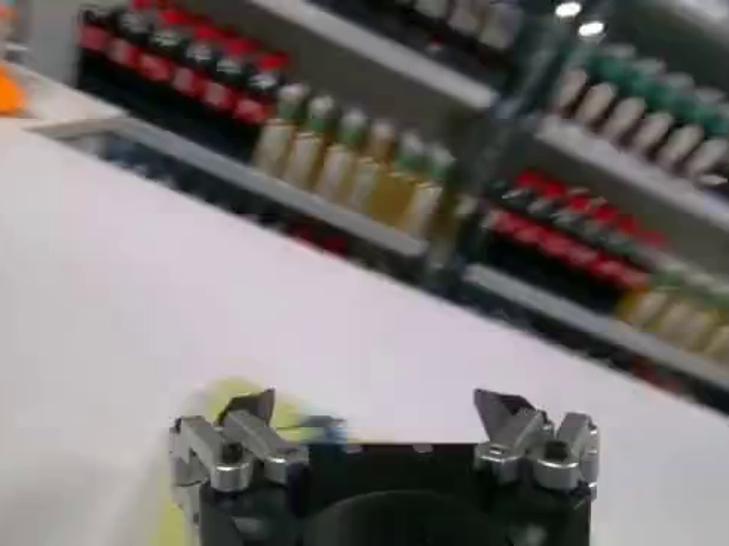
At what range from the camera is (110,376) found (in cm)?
28.0

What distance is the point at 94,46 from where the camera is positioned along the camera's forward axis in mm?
987

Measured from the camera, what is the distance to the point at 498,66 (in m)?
1.070

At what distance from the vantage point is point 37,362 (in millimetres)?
265

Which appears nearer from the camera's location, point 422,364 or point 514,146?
point 422,364

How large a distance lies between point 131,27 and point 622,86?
104.9 cm

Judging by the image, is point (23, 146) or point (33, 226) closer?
point (33, 226)

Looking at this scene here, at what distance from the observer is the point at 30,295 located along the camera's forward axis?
311 mm

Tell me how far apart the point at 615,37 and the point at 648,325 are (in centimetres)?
72.8

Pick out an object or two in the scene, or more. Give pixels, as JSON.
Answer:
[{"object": "lime shirt", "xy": [224, 402]}]

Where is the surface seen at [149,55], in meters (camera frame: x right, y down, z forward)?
(-0.444, -0.448, 0.995)

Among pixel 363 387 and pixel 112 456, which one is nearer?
pixel 112 456

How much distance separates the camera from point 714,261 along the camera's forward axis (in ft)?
4.968

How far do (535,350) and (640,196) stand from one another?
1.003 metres

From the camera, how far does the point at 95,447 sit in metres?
0.234

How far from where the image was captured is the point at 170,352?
0.322 metres

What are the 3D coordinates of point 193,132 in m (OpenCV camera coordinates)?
(-0.370, -0.303, 1.049)

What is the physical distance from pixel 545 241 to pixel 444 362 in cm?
77.1
